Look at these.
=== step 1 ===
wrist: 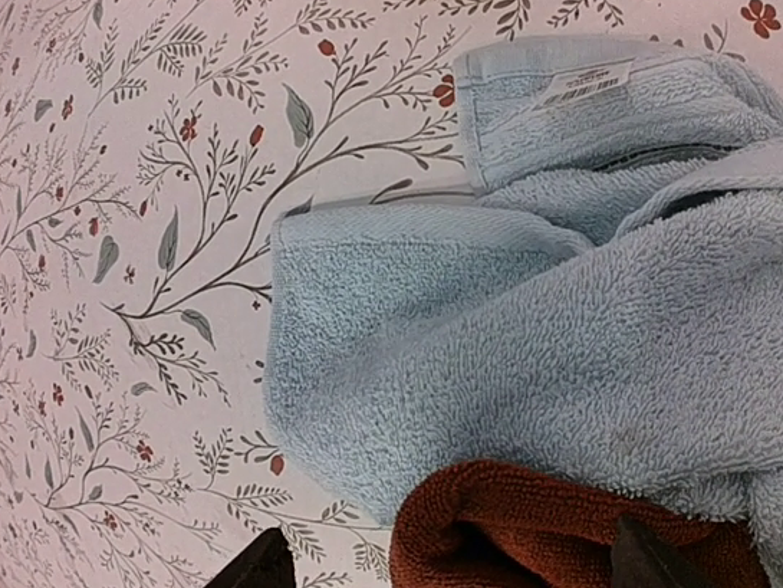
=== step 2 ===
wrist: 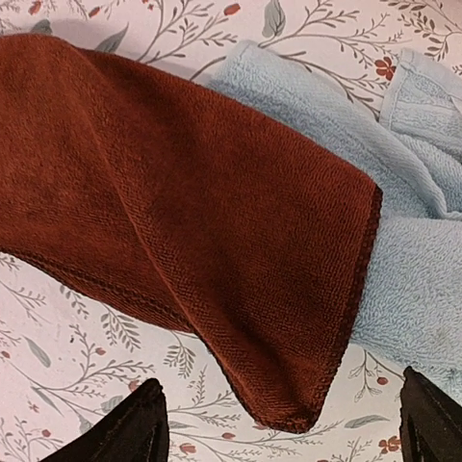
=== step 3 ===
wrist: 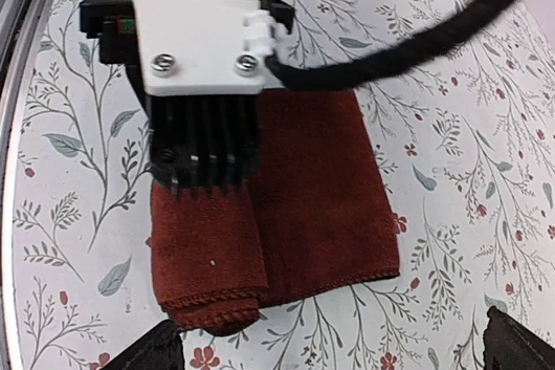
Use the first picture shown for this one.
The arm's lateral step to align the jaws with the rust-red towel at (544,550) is 2.0 centimeters right.
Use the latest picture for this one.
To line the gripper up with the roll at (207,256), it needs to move 5.9 centimeters left.
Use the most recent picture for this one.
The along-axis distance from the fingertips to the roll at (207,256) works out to 6.2 centimeters.
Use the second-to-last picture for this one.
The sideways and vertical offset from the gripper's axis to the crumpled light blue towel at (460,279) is 7.2 centimeters right and 1.8 centimeters up.
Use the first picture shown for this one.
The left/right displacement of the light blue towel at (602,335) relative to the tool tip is 3.4 centimeters right.
